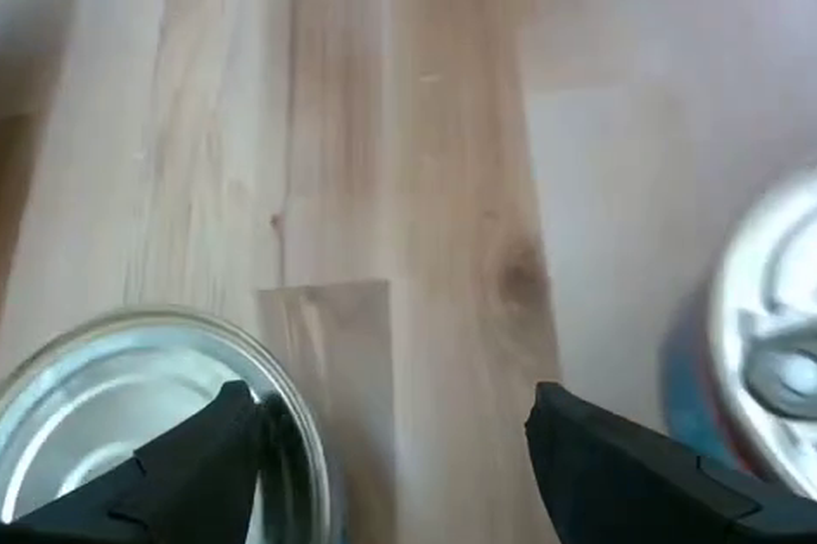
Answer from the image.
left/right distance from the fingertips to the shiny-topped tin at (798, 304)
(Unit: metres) Right: 0.073 metres.
